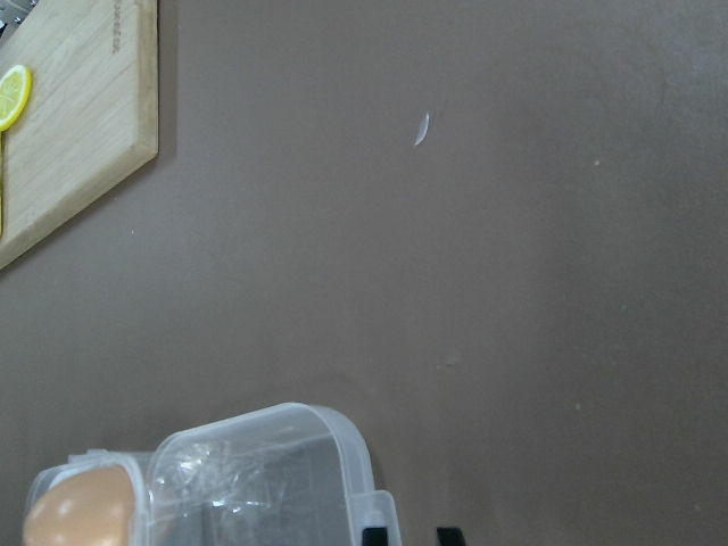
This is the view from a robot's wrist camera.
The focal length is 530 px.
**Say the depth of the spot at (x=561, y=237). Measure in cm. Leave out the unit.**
17

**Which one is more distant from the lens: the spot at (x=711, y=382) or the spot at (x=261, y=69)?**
spot at (x=261, y=69)

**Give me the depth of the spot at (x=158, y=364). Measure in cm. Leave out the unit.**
29

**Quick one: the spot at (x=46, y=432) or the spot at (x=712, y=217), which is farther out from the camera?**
spot at (x=46, y=432)

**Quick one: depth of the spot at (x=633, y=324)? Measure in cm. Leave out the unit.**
15

